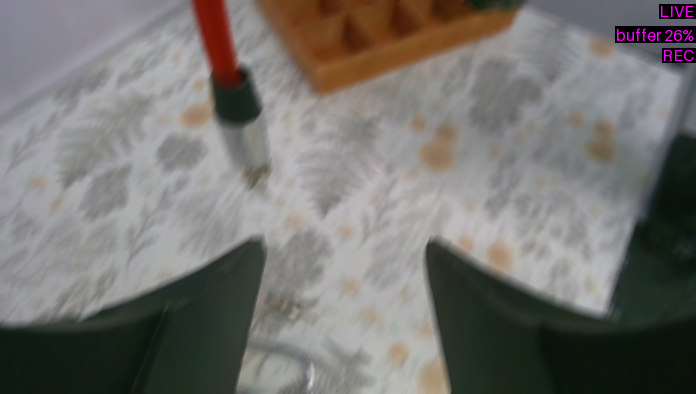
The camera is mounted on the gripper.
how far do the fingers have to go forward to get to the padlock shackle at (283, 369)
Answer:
about 0.7 cm
